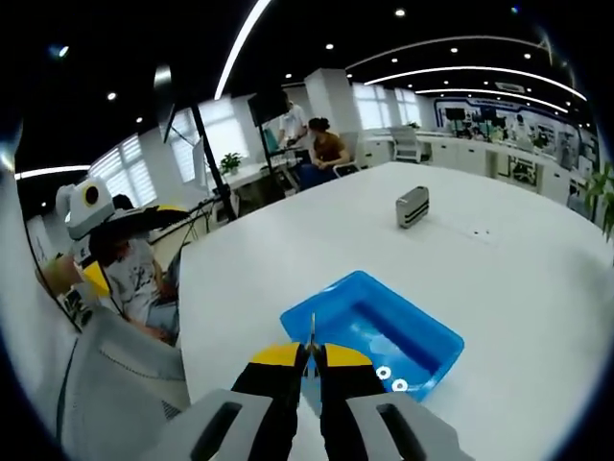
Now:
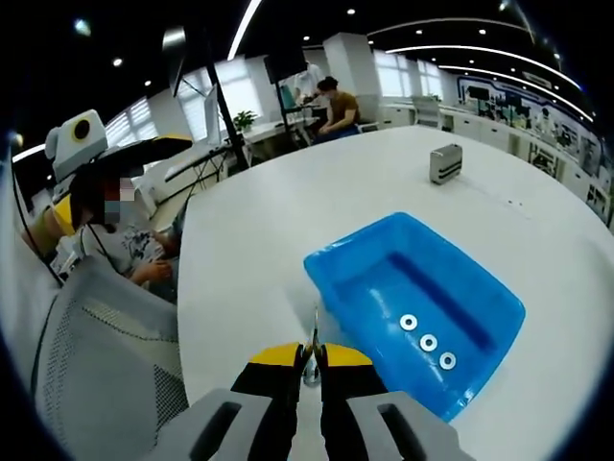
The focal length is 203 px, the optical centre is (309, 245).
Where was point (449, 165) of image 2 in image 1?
[415, 209]
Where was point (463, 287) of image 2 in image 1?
[413, 328]
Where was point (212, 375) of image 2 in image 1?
hidden
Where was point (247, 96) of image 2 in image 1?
[233, 137]
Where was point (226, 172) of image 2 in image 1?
[215, 216]
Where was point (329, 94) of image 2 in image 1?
[311, 136]
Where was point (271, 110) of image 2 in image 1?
[257, 151]
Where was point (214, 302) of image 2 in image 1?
[212, 347]
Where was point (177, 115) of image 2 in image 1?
[167, 154]
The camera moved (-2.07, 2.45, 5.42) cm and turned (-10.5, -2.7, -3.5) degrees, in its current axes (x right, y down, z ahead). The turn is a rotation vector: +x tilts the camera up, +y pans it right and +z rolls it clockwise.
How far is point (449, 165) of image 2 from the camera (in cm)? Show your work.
Match in image 1: (415, 209)
Lens distortion: too large to triangulate
Estimated depth ≈ 31.2 cm
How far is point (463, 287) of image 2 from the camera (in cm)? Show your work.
Match in image 1: (413, 328)
Lens distortion: too large to triangulate
Estimated depth ≈ 13.9 cm
